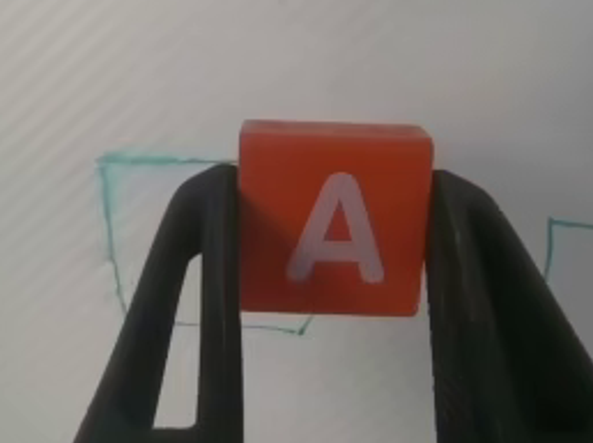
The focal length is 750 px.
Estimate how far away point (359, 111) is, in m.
0.196
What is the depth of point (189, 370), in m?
0.223
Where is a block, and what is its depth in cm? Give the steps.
Pixel: (332, 175)
Edge pixels: (329, 313), (336, 125)
Size in pixels = √((336 - 329)² + (313 - 125)²) = 188 px
Physical size ≈ 3.1 cm
Depth = focal length × physical size / size in pixels = 750 × 3.1 / 188 = 12.4 cm
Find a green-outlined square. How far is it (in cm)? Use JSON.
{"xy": [132, 198], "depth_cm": 20.7}
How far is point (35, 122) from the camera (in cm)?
20.2
